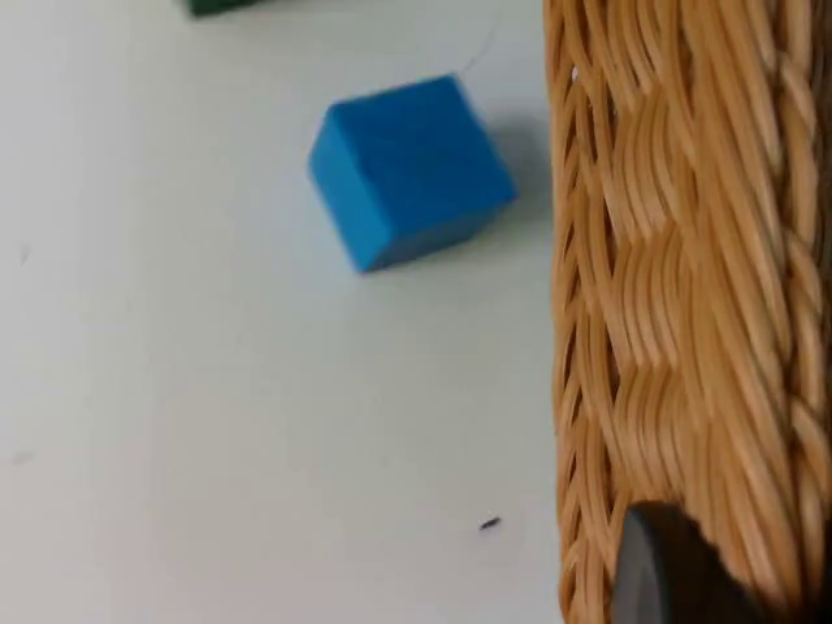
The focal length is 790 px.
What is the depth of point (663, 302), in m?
0.106
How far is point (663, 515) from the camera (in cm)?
10.7
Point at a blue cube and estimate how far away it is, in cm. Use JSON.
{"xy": [411, 176], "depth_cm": 27.4}
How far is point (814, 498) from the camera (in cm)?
8.4
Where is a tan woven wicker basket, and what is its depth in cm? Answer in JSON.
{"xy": [723, 371], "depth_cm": 9.0}
